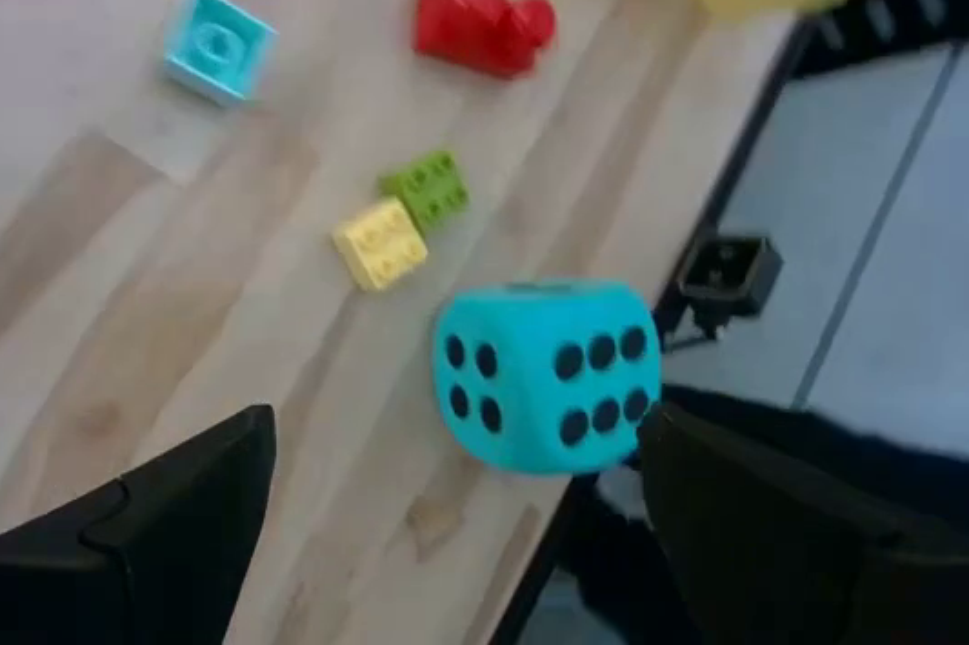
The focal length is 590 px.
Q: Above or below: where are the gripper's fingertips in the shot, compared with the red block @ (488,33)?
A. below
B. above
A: A
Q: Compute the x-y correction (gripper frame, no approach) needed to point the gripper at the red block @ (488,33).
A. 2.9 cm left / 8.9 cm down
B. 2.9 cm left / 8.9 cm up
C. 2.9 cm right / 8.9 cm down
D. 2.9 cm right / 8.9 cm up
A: D
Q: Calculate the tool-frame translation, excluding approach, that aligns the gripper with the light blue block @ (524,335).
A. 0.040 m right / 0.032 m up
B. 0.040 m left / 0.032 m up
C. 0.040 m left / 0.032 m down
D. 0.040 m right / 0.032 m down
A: D
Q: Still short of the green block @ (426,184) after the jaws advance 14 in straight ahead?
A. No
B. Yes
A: A
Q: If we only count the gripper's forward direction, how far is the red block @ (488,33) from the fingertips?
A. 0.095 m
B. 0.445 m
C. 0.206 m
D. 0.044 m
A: C
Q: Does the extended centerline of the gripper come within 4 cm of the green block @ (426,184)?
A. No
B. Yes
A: B
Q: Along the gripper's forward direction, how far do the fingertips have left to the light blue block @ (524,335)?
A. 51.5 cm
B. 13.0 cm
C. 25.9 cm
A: B
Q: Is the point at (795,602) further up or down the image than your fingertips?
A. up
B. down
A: B
